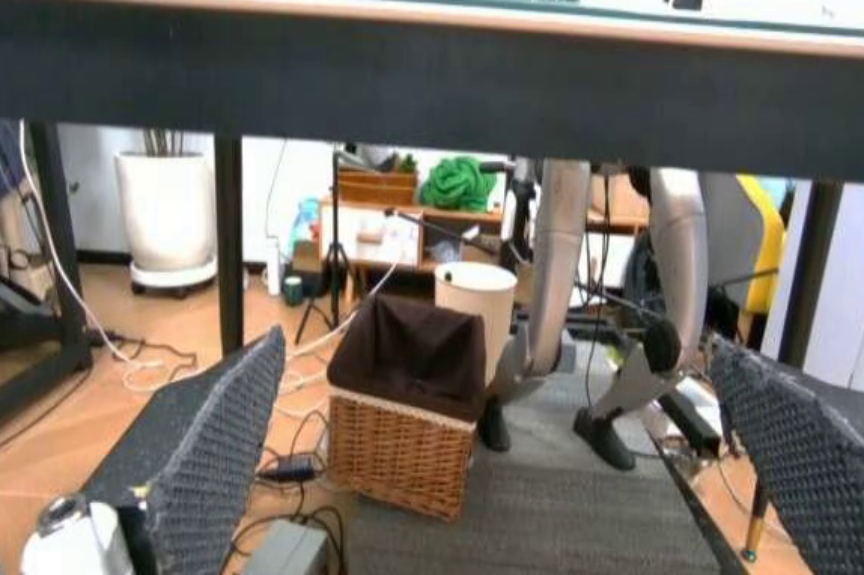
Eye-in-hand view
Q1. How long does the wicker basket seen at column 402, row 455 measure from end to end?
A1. Maybe 28.7 cm.

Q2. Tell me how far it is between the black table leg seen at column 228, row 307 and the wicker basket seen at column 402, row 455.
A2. 42.0 cm or so.

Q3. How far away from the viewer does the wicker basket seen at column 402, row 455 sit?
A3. The depth is 101.1 cm.

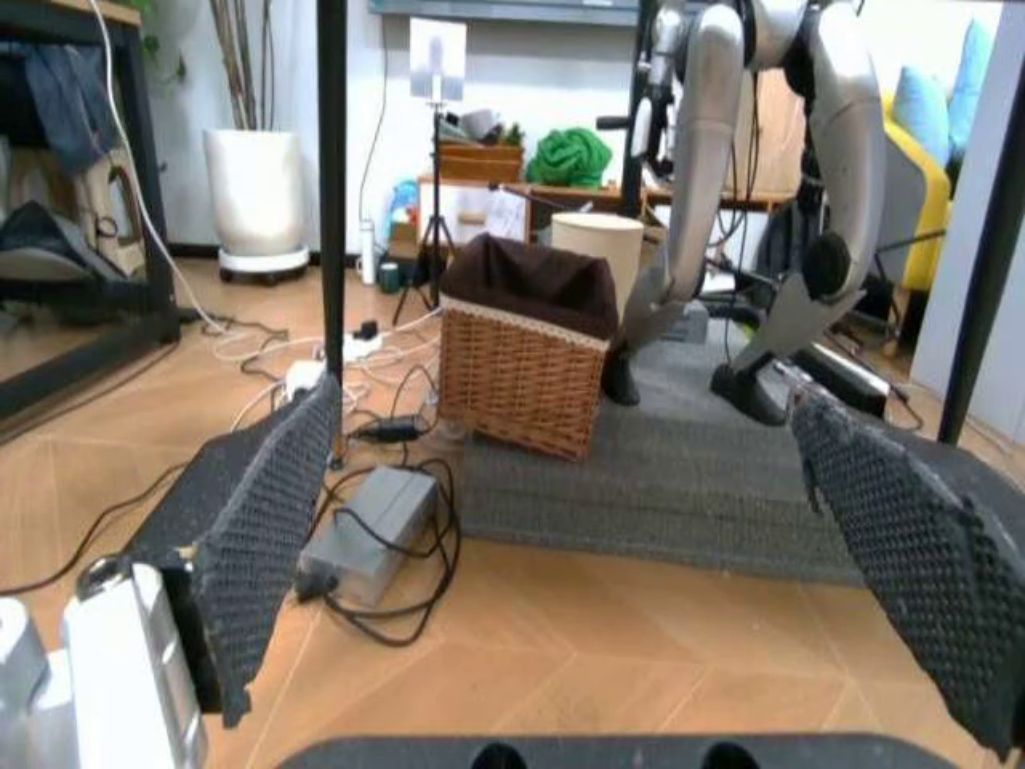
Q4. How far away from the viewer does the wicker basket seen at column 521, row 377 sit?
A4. The depth is 94.0 cm.

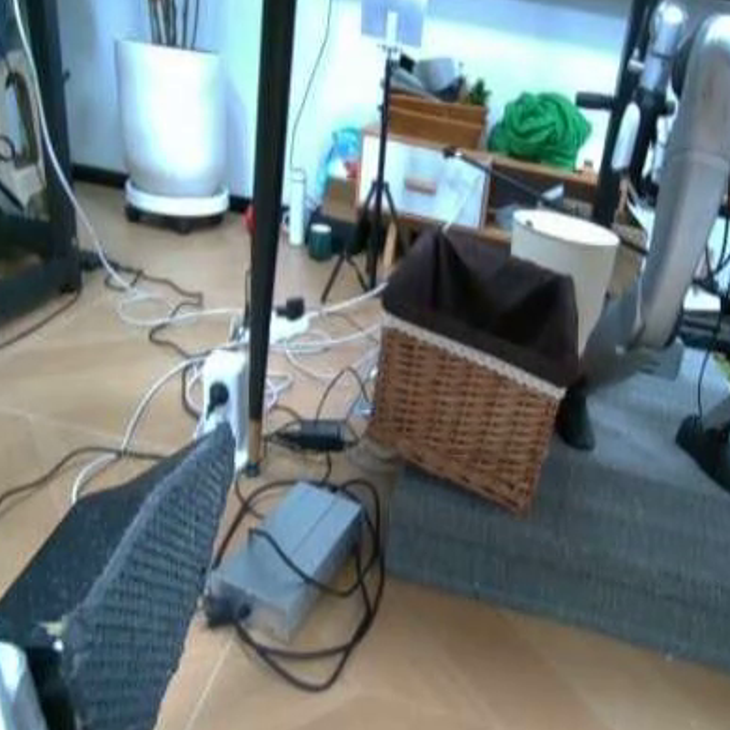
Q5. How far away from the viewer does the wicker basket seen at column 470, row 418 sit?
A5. The depth is 98.9 cm.

